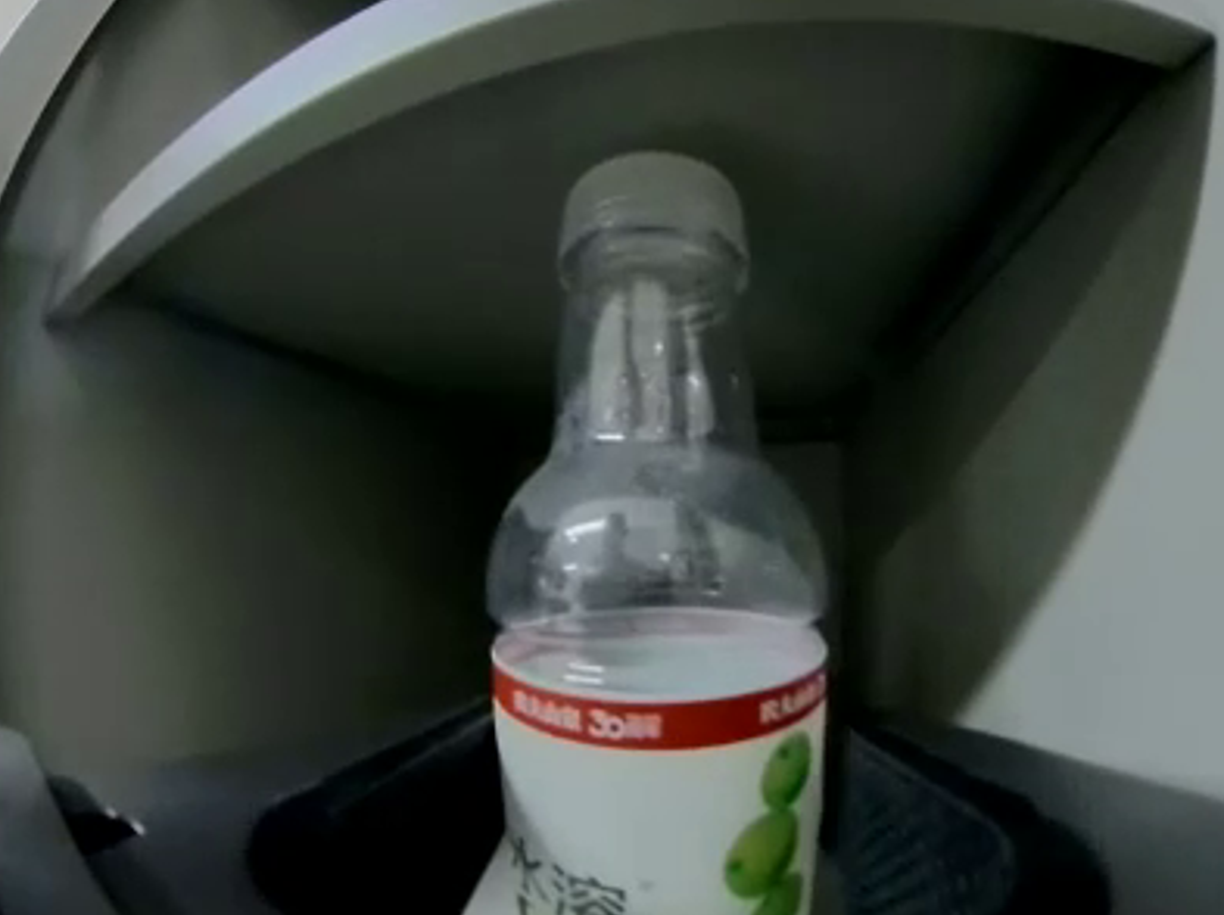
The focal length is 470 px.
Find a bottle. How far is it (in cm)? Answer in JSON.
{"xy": [655, 589], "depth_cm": 6.8}
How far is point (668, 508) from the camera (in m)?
0.072
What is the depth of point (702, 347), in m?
0.082
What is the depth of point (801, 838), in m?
0.065
